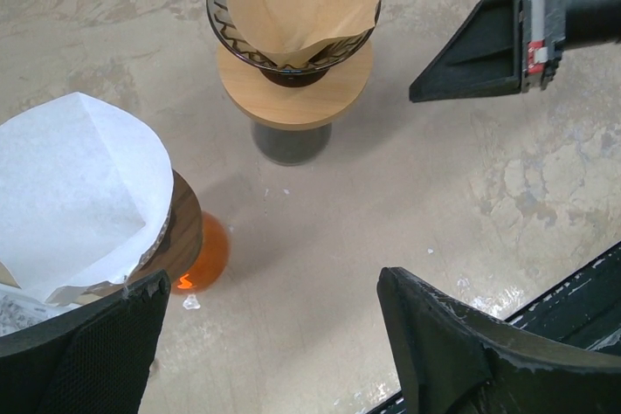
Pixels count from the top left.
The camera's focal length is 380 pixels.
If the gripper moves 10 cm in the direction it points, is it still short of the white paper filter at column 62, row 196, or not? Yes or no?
no
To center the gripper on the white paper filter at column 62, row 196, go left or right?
left
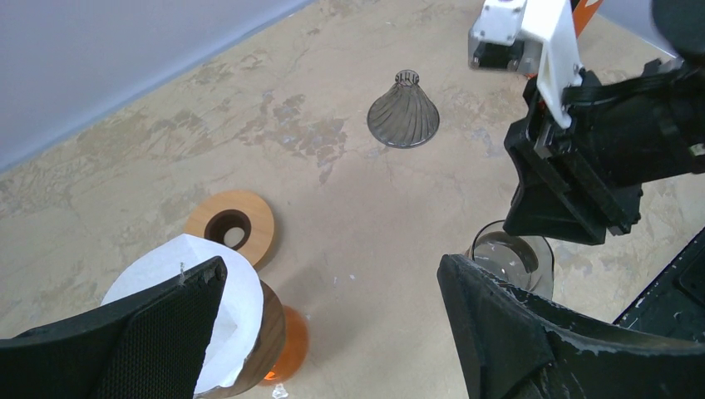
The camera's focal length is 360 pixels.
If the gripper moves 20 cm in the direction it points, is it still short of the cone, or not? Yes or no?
yes
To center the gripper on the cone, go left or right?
right
